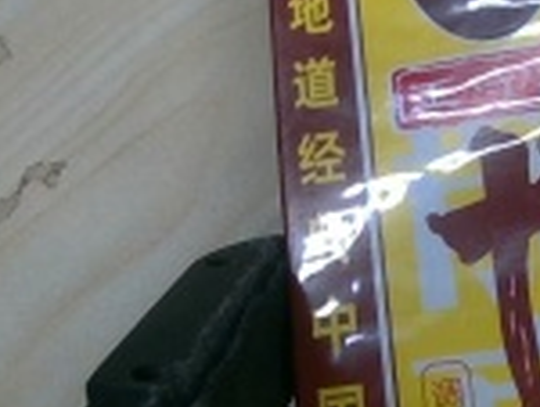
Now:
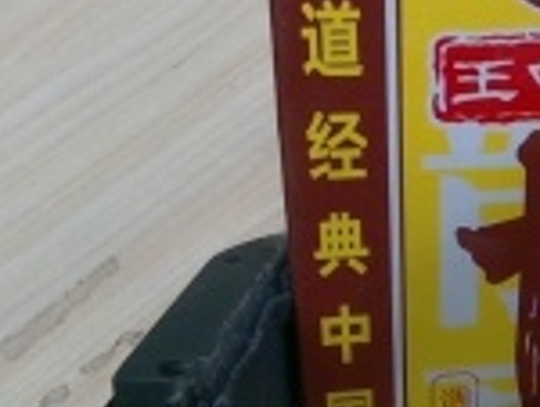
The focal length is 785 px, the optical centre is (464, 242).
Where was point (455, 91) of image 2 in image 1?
moved
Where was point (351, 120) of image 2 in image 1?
moved
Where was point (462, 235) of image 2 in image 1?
moved
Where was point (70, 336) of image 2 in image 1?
out of view
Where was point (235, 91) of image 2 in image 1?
out of view
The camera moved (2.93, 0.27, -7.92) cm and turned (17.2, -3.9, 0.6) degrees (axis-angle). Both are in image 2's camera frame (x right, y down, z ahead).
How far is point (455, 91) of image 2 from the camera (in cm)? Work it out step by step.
In image 1: it moved, so can't triangulate
Depth by eye: about 7.6 cm
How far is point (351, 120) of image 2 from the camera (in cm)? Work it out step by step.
In image 1: it moved, so can't triangulate
Depth by eye: about 7.5 cm
